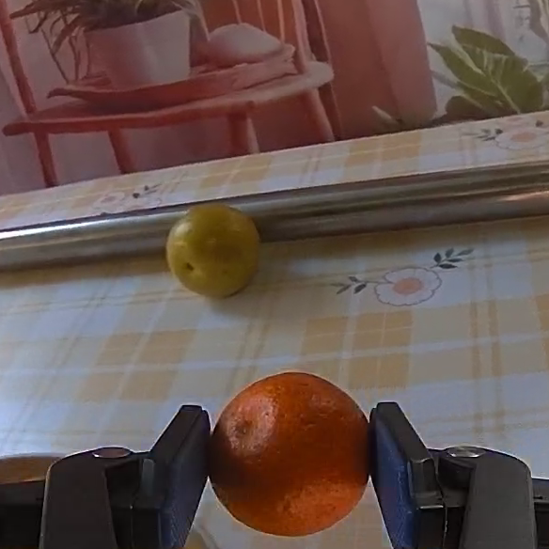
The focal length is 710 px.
Question: the yellow-green round fruit seen at [214, 242], width
In centimetres, please. Tell me briefly.
Answer: Maybe 4.6 cm.

Question: Please report the distance between the lens and the yellow-green round fruit seen at [214, 242]. In centimetres, please. Answer in a sentence.
Answer: It's roughly 34.2 cm from the lens.

